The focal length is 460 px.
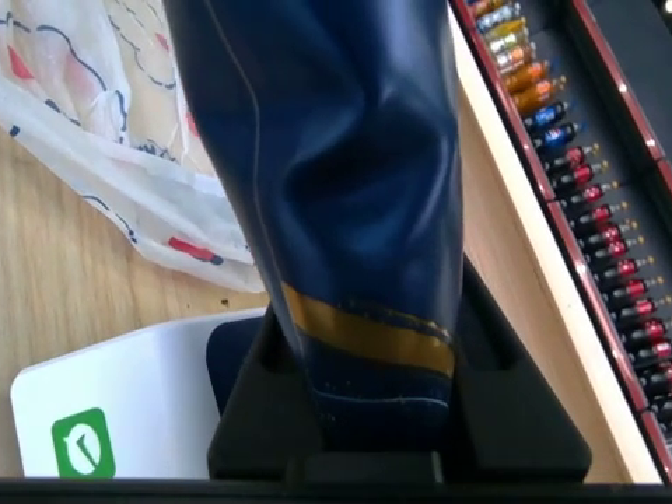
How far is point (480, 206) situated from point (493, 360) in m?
0.406

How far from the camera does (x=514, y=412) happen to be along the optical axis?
0.071 metres

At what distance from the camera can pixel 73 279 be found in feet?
0.534

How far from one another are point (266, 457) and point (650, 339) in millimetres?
2006

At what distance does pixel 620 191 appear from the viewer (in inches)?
71.27

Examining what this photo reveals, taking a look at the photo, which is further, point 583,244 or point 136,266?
point 583,244

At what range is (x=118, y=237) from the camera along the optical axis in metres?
0.188

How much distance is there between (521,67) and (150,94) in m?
2.101

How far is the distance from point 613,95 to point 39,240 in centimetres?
218.3

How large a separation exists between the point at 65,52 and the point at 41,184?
6.8cm

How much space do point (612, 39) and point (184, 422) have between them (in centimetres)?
238.6

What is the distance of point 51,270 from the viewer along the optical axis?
0.514 feet

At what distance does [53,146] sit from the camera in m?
0.156

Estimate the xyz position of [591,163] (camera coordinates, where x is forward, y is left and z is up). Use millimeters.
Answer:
(1853, -1039, 361)

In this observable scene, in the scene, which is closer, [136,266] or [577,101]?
[136,266]

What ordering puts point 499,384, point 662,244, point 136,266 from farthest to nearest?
point 662,244 → point 136,266 → point 499,384

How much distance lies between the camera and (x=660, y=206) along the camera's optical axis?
1756 mm

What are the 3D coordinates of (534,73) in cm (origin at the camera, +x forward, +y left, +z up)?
(199.9, -86.8, 78.2)

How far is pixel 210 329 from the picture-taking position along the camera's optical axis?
0.123m

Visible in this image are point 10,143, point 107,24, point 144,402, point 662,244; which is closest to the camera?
point 144,402

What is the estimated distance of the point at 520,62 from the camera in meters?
1.986

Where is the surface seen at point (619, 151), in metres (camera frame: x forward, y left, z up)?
(1.841, -1.147, 0.405)

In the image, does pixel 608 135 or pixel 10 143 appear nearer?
pixel 10 143
